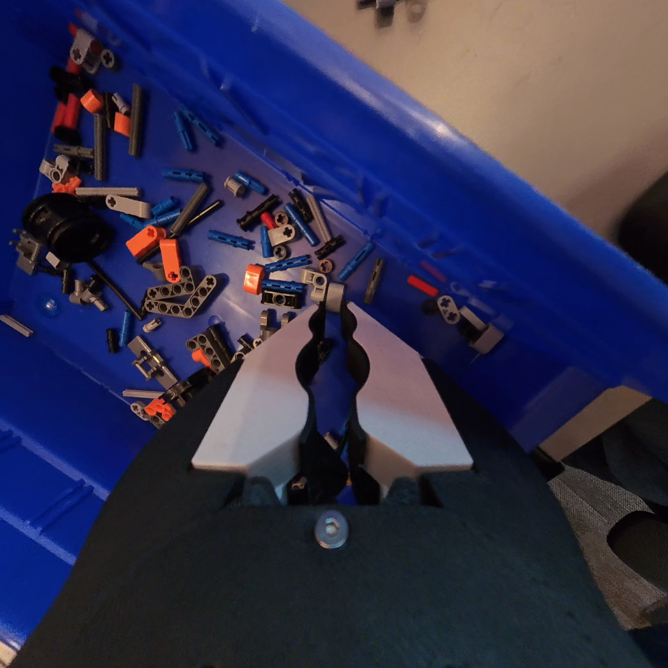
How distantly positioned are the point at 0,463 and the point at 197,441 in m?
0.155

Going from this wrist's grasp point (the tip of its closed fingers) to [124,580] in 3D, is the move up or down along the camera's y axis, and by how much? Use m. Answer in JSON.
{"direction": "down", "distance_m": 0.054}

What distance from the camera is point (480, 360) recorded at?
0.145 meters

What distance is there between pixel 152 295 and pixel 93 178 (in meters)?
0.073

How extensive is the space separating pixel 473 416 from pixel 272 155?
12.7 cm

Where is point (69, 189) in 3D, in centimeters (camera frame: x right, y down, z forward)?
(-14.8, -8.1, 15.7)

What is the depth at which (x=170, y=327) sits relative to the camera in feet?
0.574

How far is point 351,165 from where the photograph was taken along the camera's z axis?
6.9cm

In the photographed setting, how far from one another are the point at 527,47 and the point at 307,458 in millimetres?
179

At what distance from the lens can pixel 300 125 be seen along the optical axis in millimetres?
68

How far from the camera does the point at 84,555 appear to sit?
0.162ft

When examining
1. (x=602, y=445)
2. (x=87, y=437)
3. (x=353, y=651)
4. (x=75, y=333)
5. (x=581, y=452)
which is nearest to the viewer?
(x=353, y=651)

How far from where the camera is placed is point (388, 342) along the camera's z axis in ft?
0.336

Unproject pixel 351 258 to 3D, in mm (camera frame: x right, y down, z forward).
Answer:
(9, -39, 146)

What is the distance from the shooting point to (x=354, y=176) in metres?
0.076

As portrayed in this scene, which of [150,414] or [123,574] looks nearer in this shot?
[123,574]

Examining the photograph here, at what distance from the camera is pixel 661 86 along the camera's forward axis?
11.2 cm

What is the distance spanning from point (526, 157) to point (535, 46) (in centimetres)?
4.0

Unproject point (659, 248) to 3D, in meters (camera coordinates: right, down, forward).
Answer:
(0.134, -0.035, 0.115)

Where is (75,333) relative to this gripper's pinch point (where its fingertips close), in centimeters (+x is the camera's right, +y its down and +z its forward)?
(-17.3, 1.5, 3.6)

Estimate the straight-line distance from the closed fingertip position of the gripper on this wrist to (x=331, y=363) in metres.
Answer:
0.035

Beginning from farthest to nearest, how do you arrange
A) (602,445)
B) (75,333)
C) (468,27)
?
(602,445), (75,333), (468,27)

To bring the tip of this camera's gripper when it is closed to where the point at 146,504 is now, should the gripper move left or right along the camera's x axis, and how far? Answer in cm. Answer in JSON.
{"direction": "left", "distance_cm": 3.8}

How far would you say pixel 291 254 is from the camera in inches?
5.95

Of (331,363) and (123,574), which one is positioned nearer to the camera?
(123,574)

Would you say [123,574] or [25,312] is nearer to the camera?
[123,574]

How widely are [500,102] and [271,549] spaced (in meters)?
0.177
